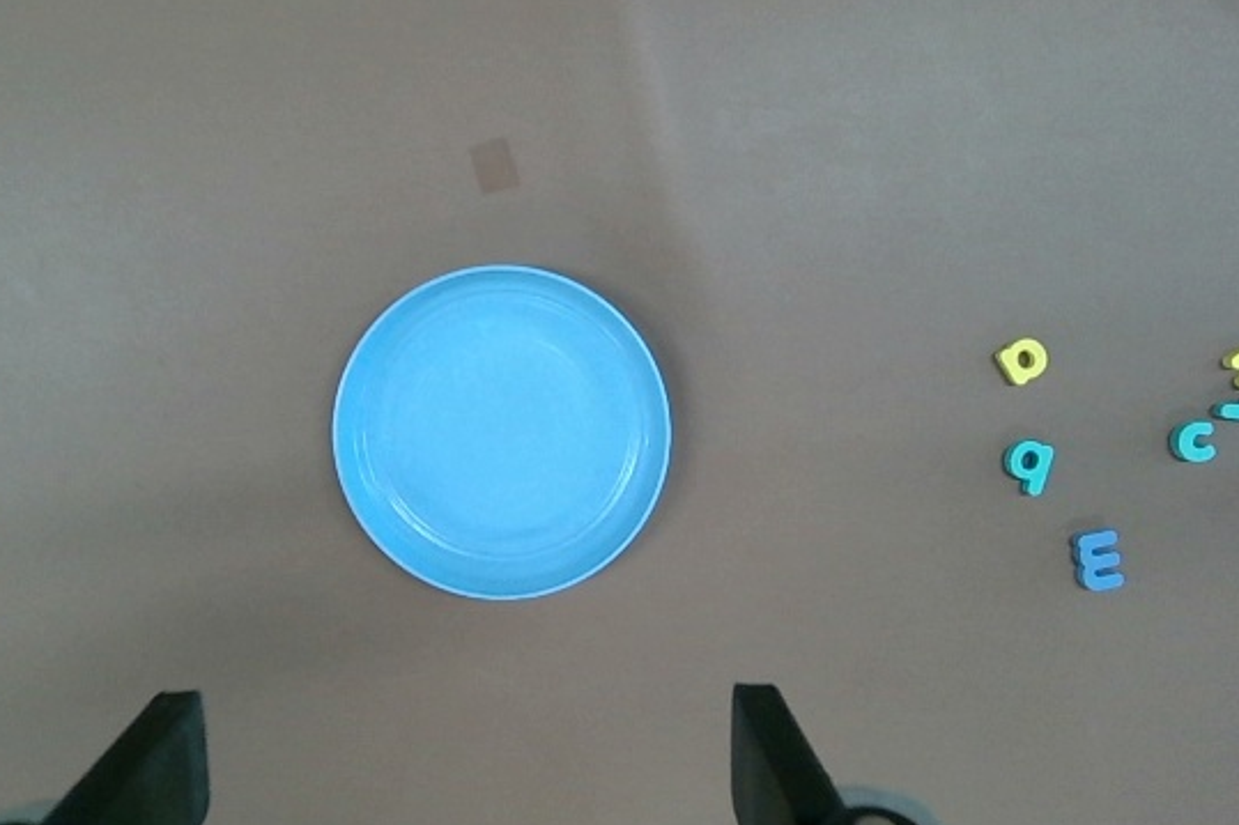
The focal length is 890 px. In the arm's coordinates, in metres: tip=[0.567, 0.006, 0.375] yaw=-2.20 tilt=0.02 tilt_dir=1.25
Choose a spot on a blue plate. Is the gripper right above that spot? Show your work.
Blue plate: pixel (499, 433)
Going straight down, the gripper lands at: (525, 412)
Error right in the image: about -0.016 m
Error up in the image: about -0.013 m
Image right, in the arm's axes = (cos(yaw), sin(yaw)) = (cos(-2.20), sin(-2.20)) = (-0.589, -0.808)
Image up, in the arm's axes = (-sin(yaw), cos(yaw)) = (0.808, -0.589)
Move = error right * image right + error up * image up = -0.016 * (-0.589, -0.808) + (-0.013) * (0.808, -0.589) = (-0.001, 0.021) m
New position = tip + move = (0.567, 0.006) + (-0.001, 0.021) = (0.566, 0.027) m
Distance to move = sqrt((-0.001)^2 + 0.021^2) = 0.021 m
Lined up (within 0.02 m)? 0.021 >= 0.02, so no
